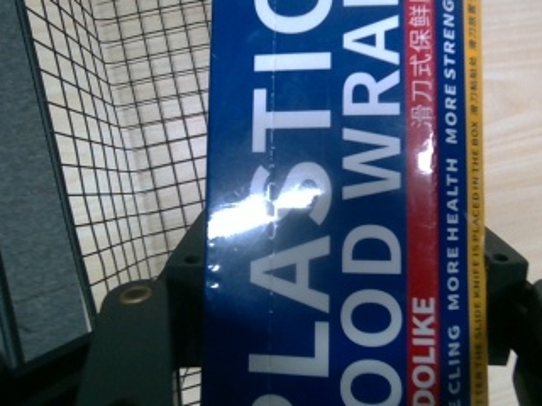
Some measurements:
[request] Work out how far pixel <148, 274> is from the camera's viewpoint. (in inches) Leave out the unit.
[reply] 8.8
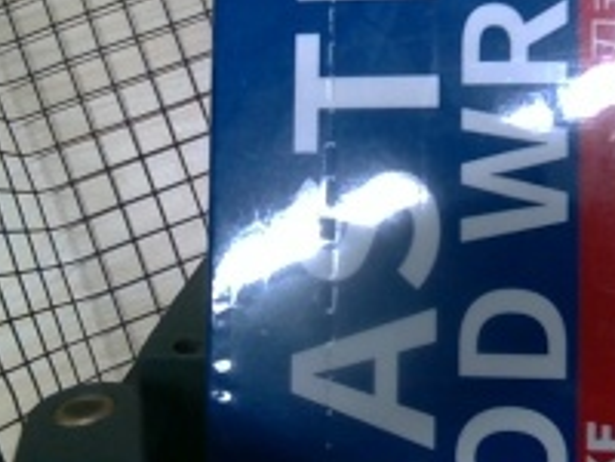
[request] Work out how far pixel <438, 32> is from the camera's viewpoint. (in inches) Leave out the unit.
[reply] 2.7
